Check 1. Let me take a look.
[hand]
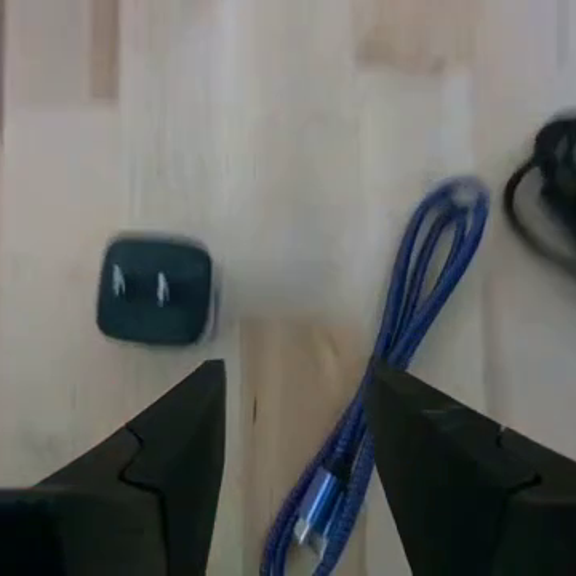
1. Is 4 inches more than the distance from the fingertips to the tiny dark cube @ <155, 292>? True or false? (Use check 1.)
True.
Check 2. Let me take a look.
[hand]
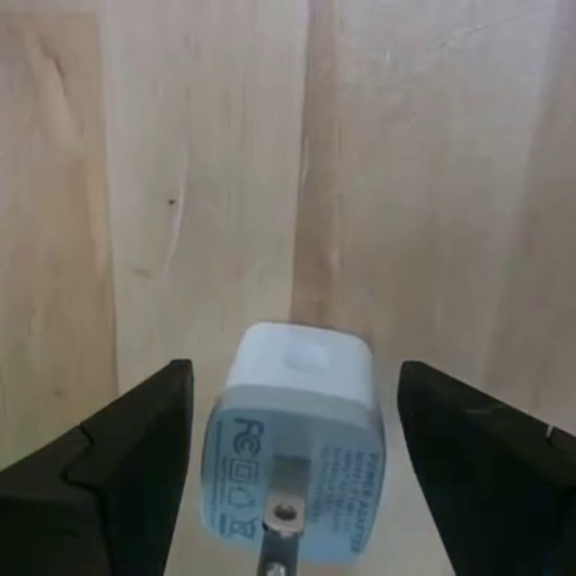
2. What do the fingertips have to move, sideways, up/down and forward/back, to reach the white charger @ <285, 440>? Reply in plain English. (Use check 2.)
For the jaws to reach the white charger @ <285, 440>, they need to travel 0.1 inches left, 0.1 inches down and 0.7 inches back.
